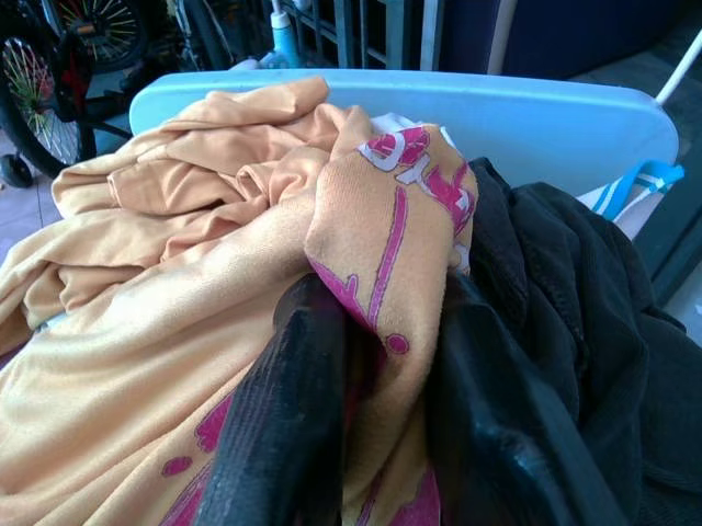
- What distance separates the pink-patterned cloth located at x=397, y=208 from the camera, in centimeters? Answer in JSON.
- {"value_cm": 7.6}
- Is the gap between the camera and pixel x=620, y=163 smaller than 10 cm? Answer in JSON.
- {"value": false}
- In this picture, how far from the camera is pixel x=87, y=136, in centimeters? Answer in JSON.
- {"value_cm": 115.9}
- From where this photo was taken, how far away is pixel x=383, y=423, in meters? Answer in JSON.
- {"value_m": 0.071}
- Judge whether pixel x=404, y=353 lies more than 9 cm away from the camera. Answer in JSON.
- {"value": false}
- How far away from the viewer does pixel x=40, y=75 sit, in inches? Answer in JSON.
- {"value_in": 42.2}
